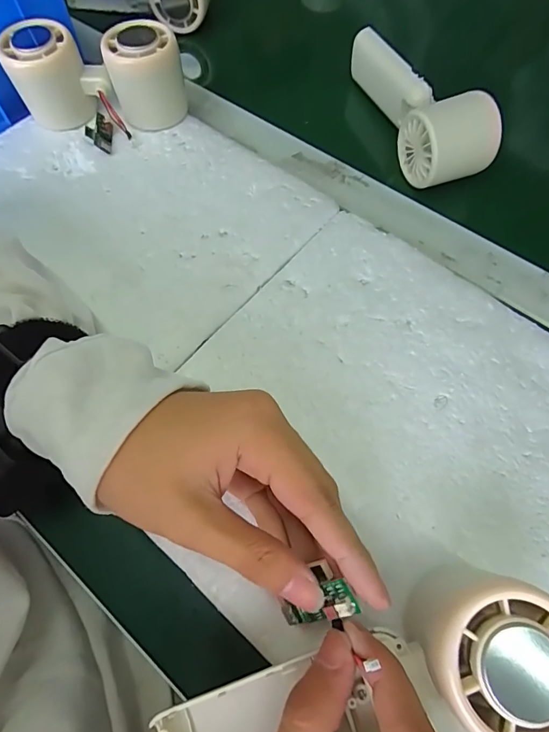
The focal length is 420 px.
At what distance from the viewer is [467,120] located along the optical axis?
0.294 meters

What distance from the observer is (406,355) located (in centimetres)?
25.9

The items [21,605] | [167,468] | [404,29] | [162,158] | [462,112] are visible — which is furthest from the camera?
[404,29]

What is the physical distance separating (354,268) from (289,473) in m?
0.171

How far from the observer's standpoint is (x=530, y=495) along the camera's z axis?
0.224 meters

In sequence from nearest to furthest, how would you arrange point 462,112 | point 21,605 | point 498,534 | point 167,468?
1. point 167,468
2. point 498,534
3. point 21,605
4. point 462,112

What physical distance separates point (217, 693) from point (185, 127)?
382mm

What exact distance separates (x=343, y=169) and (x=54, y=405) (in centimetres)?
28.3

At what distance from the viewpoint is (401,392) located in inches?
9.82

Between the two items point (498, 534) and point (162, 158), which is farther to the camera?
point (162, 158)

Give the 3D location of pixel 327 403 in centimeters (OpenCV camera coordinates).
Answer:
(3.1, 2.3, 24.9)

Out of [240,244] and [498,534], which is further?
[240,244]

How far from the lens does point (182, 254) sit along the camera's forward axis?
29.6 cm

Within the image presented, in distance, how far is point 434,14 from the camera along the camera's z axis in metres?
0.708

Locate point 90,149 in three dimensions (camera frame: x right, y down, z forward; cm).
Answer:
(-14.8, -17.4, 34.0)

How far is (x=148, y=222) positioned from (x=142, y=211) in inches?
0.51

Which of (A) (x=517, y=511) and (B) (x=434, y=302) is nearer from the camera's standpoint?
(A) (x=517, y=511)

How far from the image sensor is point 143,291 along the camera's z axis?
28.1 cm

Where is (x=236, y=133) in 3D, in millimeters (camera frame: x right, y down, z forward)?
(-32, -201, 365)

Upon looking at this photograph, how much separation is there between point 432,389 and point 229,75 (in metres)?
0.436

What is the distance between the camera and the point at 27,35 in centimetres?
31.9

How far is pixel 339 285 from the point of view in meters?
0.284

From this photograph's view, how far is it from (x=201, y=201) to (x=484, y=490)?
270mm
